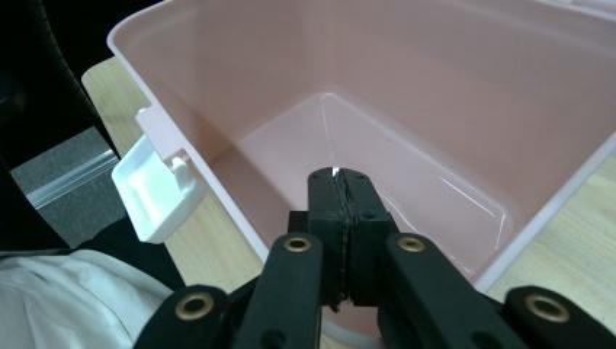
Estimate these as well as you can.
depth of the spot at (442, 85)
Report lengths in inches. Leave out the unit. 7.9
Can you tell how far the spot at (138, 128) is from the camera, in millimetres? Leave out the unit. 317
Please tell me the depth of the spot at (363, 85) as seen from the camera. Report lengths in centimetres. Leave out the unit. 26.6
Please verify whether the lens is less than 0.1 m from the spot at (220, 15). No
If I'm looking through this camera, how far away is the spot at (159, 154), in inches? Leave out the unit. 4.4
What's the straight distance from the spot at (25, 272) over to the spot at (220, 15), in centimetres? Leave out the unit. 24.2
